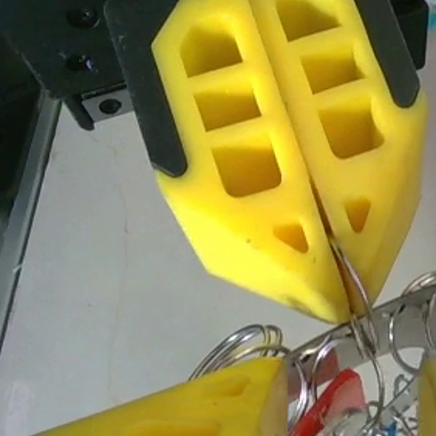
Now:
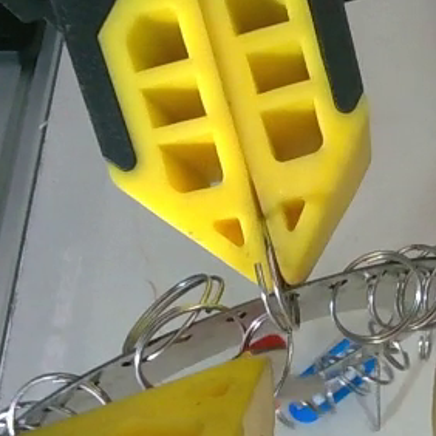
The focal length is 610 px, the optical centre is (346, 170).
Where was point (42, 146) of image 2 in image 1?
[14, 290]
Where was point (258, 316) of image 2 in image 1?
moved
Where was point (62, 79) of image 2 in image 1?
[39, 221]
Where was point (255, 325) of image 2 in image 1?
moved
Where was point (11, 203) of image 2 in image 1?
out of view
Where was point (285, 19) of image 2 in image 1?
moved
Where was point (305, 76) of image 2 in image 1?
moved
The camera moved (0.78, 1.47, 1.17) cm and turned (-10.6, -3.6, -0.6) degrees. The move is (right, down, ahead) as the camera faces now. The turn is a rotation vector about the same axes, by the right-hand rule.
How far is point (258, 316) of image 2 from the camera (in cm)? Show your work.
Match in image 1: it moved, so can't triangulate
Depth ~ 12.0 cm
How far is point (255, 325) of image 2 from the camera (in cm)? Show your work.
Match in image 1: it moved, so can't triangulate
Depth ~ 11.8 cm
